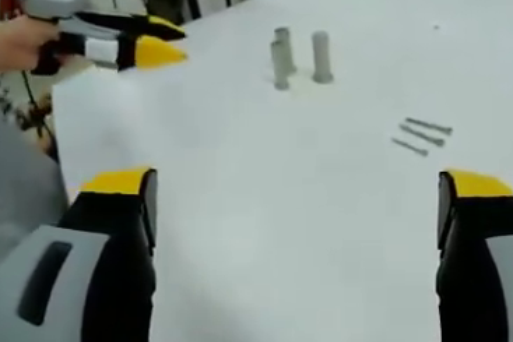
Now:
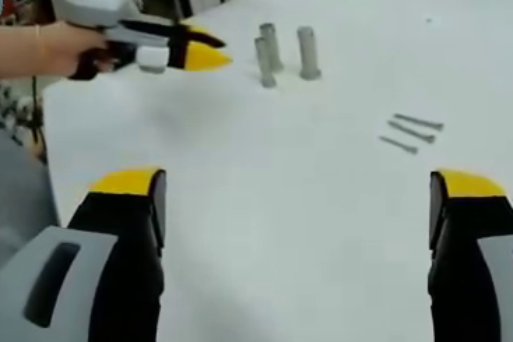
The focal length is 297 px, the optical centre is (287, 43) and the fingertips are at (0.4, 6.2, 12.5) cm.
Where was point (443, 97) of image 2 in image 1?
[451, 100]
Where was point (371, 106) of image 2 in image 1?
[381, 110]
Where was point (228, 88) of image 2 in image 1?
[242, 90]
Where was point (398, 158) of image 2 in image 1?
[408, 160]
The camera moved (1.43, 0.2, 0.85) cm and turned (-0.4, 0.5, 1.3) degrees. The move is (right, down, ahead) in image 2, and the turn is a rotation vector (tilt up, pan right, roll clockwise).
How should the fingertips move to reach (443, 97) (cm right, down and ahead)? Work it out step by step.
Same point in image 1: (451, 100)
Lens distortion: too large to triangulate
Depth by eye ~ 29.3 cm
Right of the camera ~ 17.2 cm
Down from the camera ~ 5.9 cm
Offset = (right, down, depth) - fingertips = (17.2, 5.9, 29.3) - (0.4, 6.2, 12.5) = (16.8, -0.3, 16.8) cm
If I closed now, would that point be between the fingertips? no
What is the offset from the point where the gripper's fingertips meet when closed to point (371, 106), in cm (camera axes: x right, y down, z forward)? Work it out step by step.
Same point in image 1: (381, 110)
Lens distortion: small
With the camera's turn undone = (381, 110) rotated by (0.4, -0.5, -1.3) degrees = (379, 106)
Parallax in x = 379 - 371 = 8 px, too small to triangulate
Depth by eye ~ 30.2 cm
Right of the camera ~ 8.8 cm
Down from the camera ~ 6.7 cm
Offset = (right, down, depth) - fingertips = (8.8, 6.7, 30.2) - (0.4, 6.2, 12.5) = (8.4, 0.5, 17.7) cm
If I closed now, would that point be between the fingertips? no
